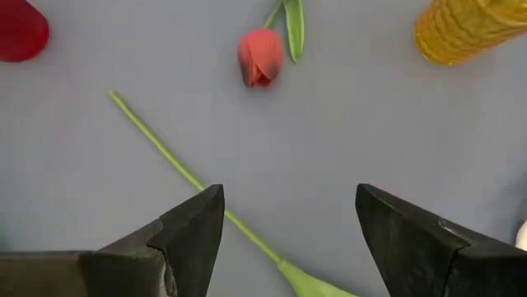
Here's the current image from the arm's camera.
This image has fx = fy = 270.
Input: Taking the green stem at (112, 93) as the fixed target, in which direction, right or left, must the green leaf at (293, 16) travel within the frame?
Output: Left.
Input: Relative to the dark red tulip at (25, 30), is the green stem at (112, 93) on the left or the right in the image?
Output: Right.
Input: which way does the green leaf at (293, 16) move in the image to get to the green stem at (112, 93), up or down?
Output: Down.
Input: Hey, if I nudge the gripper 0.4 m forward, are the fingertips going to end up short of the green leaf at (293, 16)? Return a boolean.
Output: False
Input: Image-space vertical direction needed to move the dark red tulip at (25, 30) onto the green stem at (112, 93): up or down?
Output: Down.
